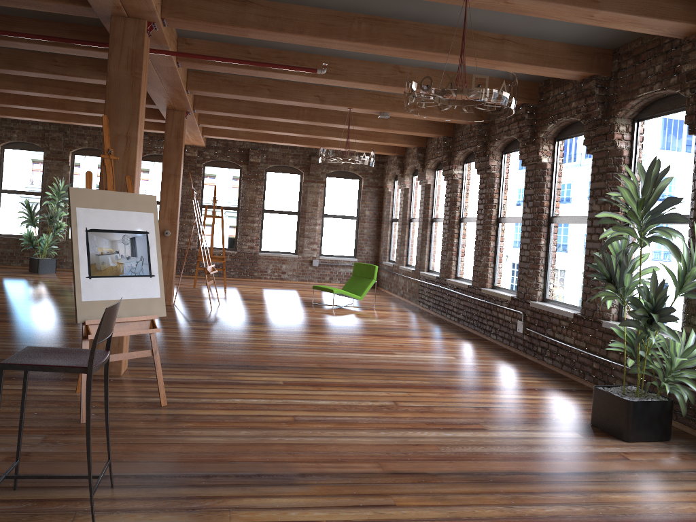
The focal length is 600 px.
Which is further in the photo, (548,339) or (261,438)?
(548,339)

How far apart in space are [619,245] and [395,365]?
261cm

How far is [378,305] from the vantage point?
37.6ft

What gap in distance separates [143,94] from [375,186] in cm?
1004

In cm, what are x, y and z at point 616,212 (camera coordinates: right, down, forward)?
(266, -21, 596)

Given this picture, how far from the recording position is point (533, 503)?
10.7 ft

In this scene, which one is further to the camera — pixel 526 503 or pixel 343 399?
pixel 343 399

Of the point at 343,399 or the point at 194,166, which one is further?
the point at 194,166

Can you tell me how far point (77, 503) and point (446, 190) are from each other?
852 cm

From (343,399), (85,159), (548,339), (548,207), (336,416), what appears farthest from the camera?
(85,159)

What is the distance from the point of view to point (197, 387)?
5.02 m

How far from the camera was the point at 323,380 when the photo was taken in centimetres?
553

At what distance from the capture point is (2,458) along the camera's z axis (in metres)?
3.35

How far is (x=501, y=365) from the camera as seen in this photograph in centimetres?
679

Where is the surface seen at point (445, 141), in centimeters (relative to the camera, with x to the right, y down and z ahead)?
(167, -157, 1033)

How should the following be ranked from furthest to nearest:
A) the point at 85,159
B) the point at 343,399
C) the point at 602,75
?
the point at 85,159 → the point at 602,75 → the point at 343,399

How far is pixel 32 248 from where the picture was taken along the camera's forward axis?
1360 centimetres

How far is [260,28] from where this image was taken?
5364mm

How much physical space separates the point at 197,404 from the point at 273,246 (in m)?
10.3

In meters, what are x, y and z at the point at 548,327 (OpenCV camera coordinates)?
(2.31, 1.08, 6.94)

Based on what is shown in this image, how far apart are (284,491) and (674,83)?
453 cm

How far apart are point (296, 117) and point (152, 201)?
5423 millimetres

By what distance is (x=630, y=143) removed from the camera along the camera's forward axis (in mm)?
5944
